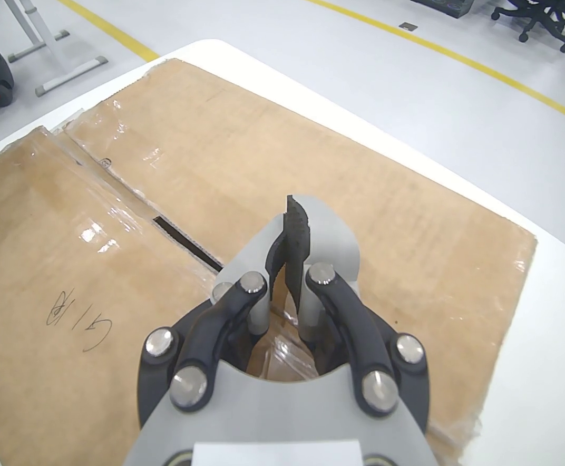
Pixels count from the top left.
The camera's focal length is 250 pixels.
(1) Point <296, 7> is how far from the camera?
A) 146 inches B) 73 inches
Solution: B)
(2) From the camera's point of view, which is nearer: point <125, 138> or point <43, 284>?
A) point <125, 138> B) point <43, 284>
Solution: B)
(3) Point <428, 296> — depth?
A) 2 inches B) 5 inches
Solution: B)
